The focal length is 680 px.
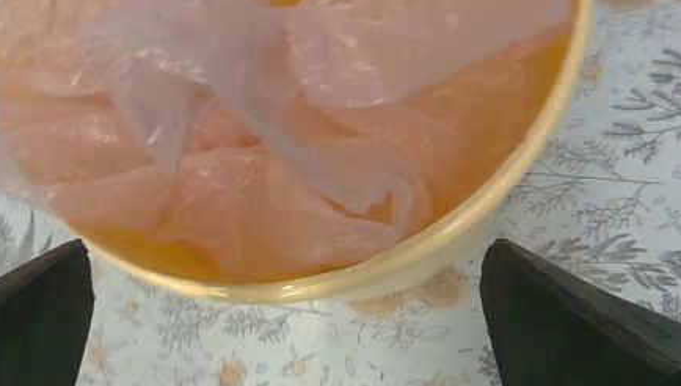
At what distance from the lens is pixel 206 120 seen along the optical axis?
0.810ft

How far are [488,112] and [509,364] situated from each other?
12.4 centimetres

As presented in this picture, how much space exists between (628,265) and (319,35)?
29.4cm

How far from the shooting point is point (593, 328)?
96 mm

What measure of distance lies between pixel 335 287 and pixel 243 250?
0.039m

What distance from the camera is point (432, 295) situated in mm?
453

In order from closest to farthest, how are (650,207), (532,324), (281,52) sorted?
1. (532,324)
2. (281,52)
3. (650,207)

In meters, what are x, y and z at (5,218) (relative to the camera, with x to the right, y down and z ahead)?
(-0.267, 0.021, 0.521)

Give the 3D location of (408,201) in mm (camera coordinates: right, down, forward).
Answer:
(23, 3, 234)

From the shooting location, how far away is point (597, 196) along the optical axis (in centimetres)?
44.7

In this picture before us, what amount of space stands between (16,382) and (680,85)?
453 millimetres

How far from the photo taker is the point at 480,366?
0.438 meters

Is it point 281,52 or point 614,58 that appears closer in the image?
point 281,52

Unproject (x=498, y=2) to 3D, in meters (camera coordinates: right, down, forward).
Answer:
(0.052, -0.064, 0.228)

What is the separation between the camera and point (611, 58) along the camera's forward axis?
465 millimetres

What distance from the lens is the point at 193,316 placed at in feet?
1.567

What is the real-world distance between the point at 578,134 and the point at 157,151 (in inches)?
12.16

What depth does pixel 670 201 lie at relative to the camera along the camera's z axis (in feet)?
1.442

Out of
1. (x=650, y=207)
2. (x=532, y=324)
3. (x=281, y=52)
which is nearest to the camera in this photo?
(x=532, y=324)

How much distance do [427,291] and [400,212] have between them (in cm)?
23.2

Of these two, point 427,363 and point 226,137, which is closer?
point 226,137

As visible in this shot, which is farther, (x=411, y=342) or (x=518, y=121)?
(x=411, y=342)

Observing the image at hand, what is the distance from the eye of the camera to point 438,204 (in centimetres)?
24.2
